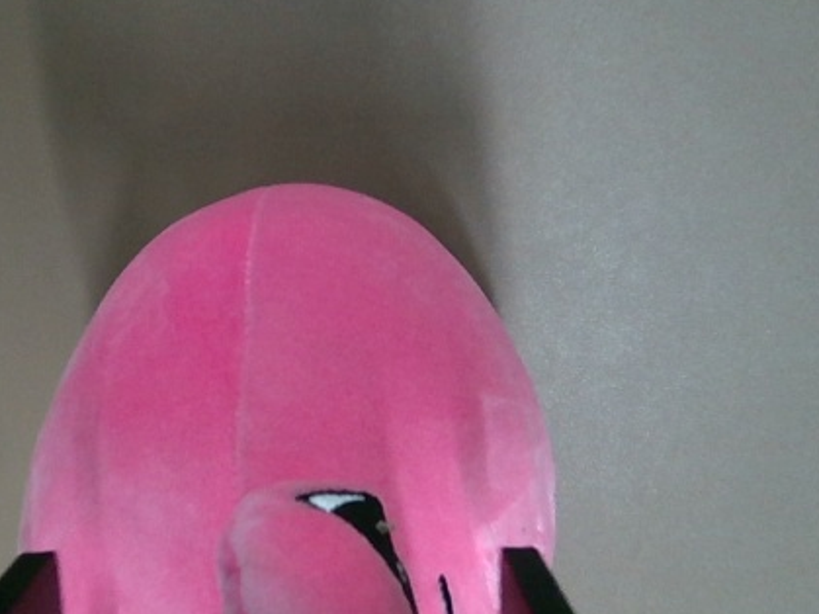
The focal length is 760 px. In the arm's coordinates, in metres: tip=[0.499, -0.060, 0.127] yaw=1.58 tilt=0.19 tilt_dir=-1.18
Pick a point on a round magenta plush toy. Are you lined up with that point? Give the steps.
Round magenta plush toy: at (294, 456)
Going straight down, the gripper lands at: (282, 565)
Gap right in the image ≈ 0.004 m
Gap up in the image ≈ 0.027 m
Image right, in the arm's axes = (cos(yaw), sin(yaw)) = (cos(1.58), sin(1.58)) = (-0.009, 1.000)
Image up, in the arm's axes = (-sin(yaw), cos(yaw)) = (-1.000, -0.009)
Move = gap right × image right + gap up × image up = 0.004 × (-0.009, 1.000) + 0.027 × (-1.000, -0.009) = (-0.027, 0.004) m
Goal = tip + move = (0.499, -0.060) + (-0.027, 0.004) = (0.472, -0.056) m
Distance to move = √((-0.027)² + 0.004²) = 0.027 m
Lined up (within 0.02 m)? 0.027 ≥ 0.02, so no
